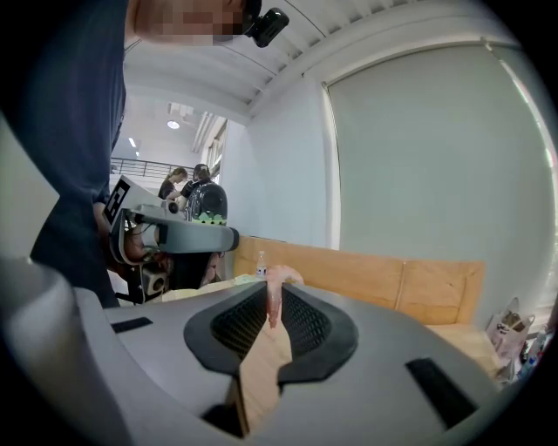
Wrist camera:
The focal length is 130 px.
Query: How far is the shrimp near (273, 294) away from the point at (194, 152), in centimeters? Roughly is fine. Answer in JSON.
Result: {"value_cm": 820}
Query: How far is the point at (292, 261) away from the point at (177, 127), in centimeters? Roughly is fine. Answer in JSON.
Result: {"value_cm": 752}
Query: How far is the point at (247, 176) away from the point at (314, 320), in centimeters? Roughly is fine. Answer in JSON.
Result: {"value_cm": 179}
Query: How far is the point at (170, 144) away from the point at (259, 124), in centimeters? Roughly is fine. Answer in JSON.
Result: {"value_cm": 680}
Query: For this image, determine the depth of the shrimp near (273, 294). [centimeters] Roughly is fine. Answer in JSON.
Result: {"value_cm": 10}
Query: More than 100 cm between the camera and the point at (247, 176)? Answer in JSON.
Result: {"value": true}
